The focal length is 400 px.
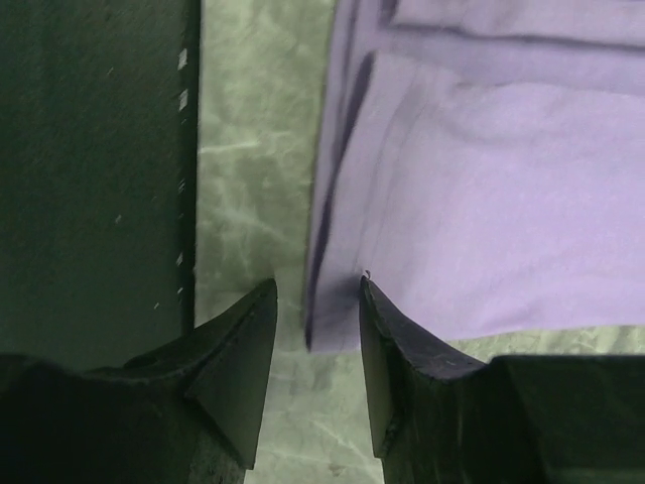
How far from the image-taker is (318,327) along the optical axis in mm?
159

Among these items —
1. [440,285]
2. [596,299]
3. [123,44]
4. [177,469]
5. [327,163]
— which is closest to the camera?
[177,469]

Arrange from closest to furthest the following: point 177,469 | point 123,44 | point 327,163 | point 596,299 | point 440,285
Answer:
point 177,469
point 123,44
point 327,163
point 440,285
point 596,299

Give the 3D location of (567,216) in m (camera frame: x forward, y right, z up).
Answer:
(0.163, 0.098, 0.010)

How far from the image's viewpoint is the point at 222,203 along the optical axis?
0.436ft

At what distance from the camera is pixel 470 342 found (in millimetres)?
186

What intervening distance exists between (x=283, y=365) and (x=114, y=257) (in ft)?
0.262

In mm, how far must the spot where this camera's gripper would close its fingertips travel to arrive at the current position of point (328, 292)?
6

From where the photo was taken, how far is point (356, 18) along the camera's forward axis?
11.6 cm

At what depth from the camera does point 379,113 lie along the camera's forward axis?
0.419 feet

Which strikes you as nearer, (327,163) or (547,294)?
(327,163)

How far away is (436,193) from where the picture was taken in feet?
0.476

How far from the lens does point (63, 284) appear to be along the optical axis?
13.0 cm

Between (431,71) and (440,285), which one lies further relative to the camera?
(440,285)

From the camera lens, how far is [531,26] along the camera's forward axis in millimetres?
123

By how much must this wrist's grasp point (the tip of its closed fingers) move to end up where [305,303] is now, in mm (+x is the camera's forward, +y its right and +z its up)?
(7, -4, -6)

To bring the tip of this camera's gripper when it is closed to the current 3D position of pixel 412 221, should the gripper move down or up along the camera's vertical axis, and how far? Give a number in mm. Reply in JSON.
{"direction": "up", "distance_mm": 25}

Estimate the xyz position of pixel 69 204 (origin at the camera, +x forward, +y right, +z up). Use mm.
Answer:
(119, -80, 11)

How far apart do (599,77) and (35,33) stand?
0.173m

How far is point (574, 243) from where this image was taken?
17.1cm

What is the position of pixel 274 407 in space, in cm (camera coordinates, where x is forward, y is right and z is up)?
(17.8, -2.5, -7.6)

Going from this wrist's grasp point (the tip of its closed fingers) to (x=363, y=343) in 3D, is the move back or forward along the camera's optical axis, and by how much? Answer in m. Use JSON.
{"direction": "back", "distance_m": 0.019}

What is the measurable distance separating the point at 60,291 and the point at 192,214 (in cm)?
5.1

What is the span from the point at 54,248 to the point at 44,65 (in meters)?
0.054

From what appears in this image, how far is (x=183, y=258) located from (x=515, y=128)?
0.408 ft

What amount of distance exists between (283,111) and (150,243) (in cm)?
6.2

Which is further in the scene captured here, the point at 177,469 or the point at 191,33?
the point at 191,33
